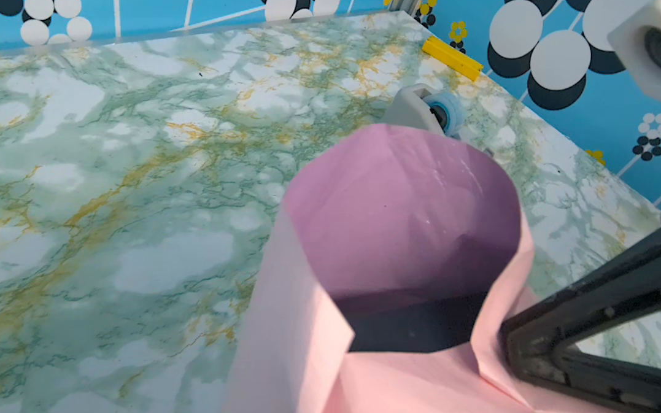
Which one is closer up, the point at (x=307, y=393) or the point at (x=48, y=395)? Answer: The point at (x=307, y=393).
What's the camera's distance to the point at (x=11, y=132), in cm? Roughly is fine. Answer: About 30 cm.
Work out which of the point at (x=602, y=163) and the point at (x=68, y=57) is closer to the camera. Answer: The point at (x=68, y=57).
